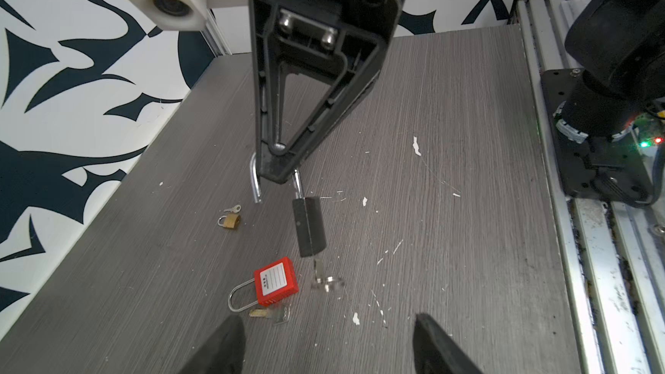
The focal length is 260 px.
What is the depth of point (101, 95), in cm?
52.0
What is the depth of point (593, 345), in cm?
21.9
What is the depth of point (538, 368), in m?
0.22
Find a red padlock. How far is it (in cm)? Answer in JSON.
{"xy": [274, 279], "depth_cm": 30.4}
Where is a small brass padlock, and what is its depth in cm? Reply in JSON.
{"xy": [228, 220], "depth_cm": 38.4}
